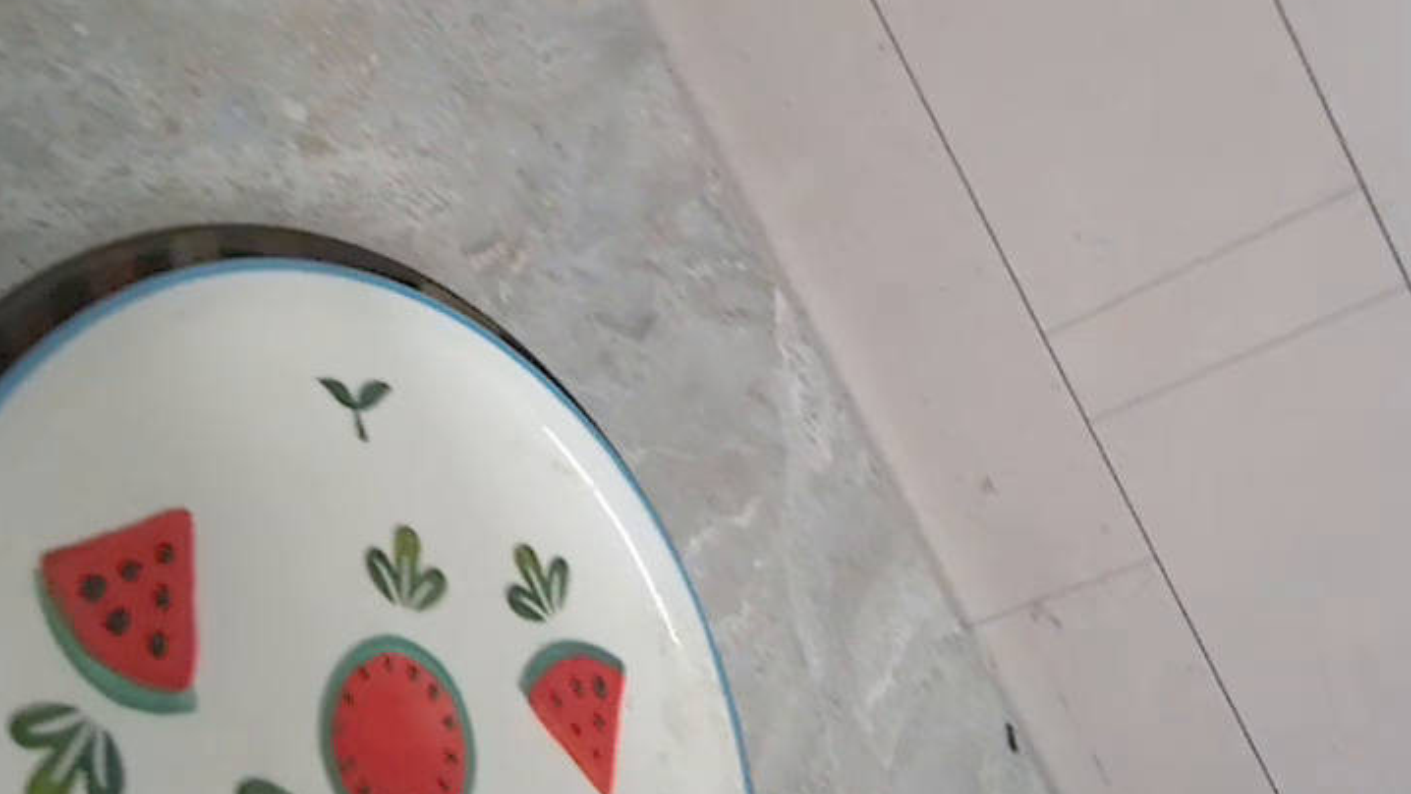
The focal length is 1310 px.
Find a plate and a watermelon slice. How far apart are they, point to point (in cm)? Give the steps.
Plate: pixel (299, 793), depth ~ 25.0 cm
Watermelon slice: pixel (114, 580), depth ~ 23.5 cm
Offset in the image plane ~ 4.9 cm
Depth offset = 25.0 - 23.5 = 1.5 cm
Total distance = sqrt(offset in the image plane**2 + depth offset**2) = sqrt(4.9**2 + 1.5**2) = 5.1 cm
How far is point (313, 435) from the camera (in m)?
0.283
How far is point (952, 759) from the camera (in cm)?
49.0
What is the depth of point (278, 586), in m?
0.263
